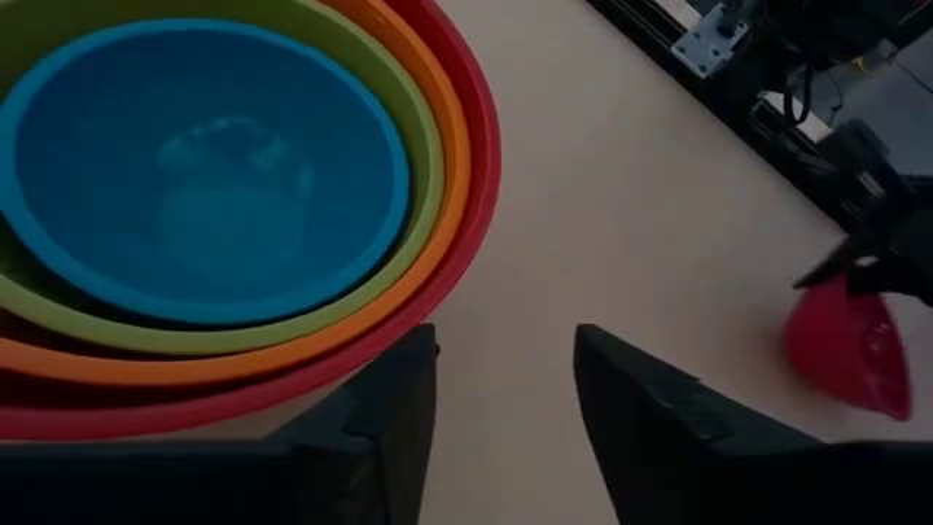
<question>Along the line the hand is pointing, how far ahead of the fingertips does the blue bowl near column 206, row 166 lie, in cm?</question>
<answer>15.4 centimeters</answer>
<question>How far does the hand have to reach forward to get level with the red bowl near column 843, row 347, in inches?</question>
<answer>8.1 inches</answer>
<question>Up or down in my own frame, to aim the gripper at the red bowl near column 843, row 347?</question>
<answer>Down</answer>
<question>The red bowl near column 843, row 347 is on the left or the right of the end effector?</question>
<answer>Right</answer>
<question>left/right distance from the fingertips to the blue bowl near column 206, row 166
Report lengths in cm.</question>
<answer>15.0 centimeters left</answer>
